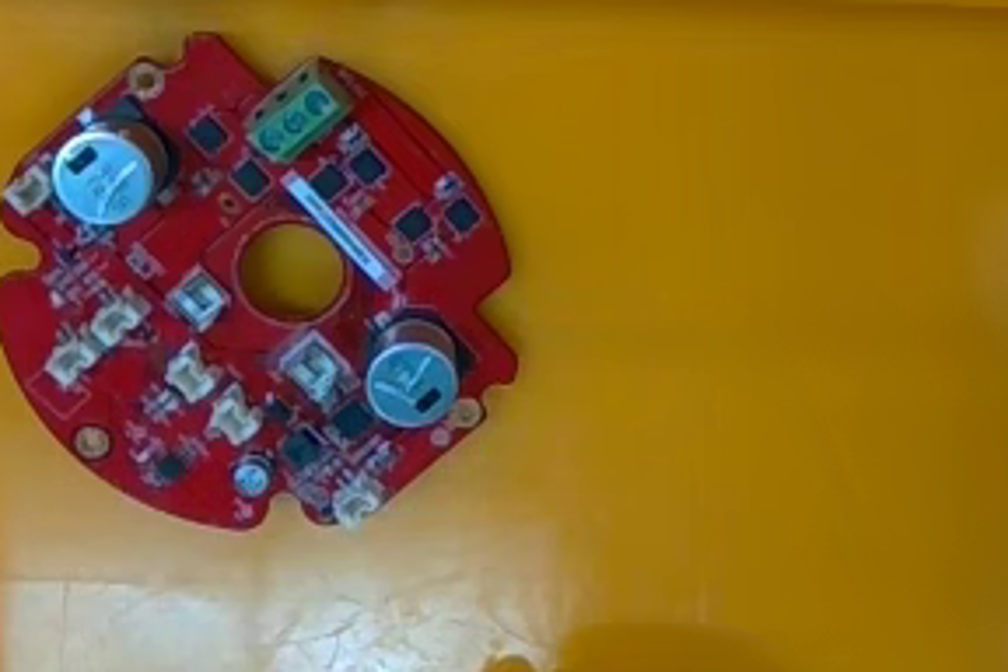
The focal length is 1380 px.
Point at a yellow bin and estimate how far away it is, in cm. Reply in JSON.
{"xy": [1006, 50], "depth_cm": 25.4}
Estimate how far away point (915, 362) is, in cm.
27.7
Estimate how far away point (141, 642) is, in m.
0.295
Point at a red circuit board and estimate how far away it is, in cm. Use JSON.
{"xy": [425, 229], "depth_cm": 25.8}
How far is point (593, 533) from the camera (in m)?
0.289
